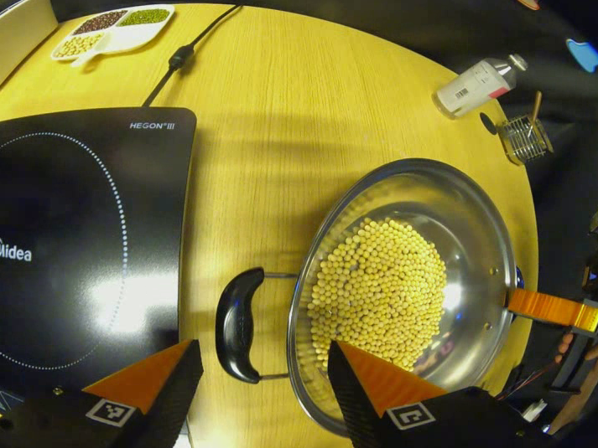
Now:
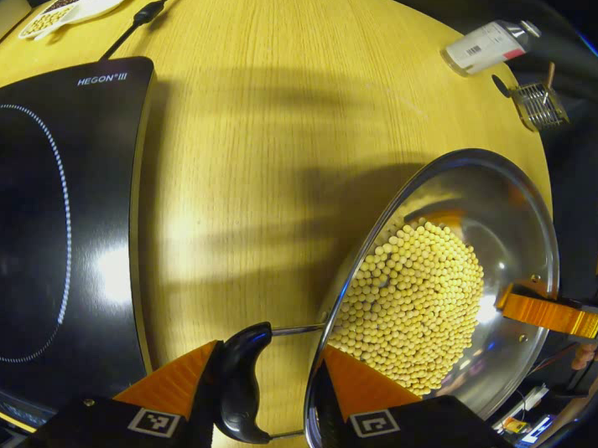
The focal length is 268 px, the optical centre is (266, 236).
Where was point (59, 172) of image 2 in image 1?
[113, 206]
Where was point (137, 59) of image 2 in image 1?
[182, 111]
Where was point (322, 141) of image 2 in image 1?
[328, 187]
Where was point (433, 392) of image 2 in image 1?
hidden
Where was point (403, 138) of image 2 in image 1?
hidden
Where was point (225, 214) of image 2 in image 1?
[248, 248]
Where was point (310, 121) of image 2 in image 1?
[318, 169]
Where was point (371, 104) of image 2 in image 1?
[367, 153]
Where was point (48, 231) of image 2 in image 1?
[101, 256]
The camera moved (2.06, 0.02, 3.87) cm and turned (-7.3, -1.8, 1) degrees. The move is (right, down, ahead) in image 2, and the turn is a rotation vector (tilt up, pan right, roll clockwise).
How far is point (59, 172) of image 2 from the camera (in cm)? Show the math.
In image 1: (113, 206)
Lens distortion: too large to triangulate
Depth ≈ 11.2 cm
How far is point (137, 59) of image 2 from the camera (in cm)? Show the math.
In image 1: (182, 111)
Lens distortion: too large to triangulate
Depth ≈ 11.8 cm
